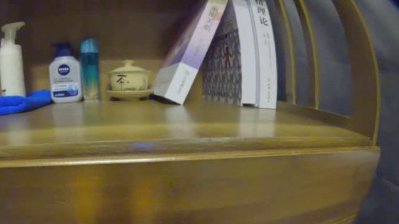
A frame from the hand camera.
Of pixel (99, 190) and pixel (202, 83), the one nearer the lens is pixel (99, 190).
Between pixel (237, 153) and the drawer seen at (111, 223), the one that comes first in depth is the drawer seen at (111, 223).
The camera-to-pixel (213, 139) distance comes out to 144 mm.
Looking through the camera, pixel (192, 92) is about 495 mm away.
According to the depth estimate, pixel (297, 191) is 162 mm from the camera.
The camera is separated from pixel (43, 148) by 108 mm.
